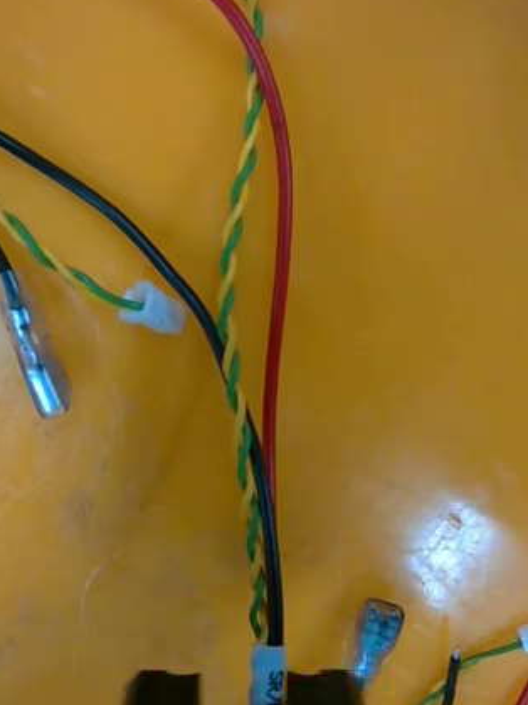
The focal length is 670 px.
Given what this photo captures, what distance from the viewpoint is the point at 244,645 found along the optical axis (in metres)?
0.125

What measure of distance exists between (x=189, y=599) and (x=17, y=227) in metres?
0.072

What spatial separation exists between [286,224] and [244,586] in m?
0.066

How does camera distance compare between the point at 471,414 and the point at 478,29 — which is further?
the point at 471,414

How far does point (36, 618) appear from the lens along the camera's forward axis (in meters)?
0.120

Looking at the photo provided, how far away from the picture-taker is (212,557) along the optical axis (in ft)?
0.384

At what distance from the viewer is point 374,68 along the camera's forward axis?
8.9 cm

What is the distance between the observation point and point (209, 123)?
0.090 meters

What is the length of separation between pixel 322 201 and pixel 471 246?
0.023 metres

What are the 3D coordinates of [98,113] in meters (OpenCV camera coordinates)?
(-0.022, -0.032, 0.088)

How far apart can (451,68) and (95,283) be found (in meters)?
0.057

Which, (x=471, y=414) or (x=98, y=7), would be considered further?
(x=471, y=414)

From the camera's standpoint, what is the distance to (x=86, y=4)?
0.084 meters

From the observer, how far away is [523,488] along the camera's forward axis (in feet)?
0.379

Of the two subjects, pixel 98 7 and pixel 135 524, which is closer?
pixel 98 7

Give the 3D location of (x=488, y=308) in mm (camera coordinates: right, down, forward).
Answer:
(34, -7, 103)

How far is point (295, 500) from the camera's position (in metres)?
0.114

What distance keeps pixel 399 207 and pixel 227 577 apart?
70 millimetres

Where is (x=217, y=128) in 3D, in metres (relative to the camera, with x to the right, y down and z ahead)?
(-0.006, -0.030, 0.090)

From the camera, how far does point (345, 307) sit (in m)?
0.101

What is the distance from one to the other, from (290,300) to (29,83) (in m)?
0.046
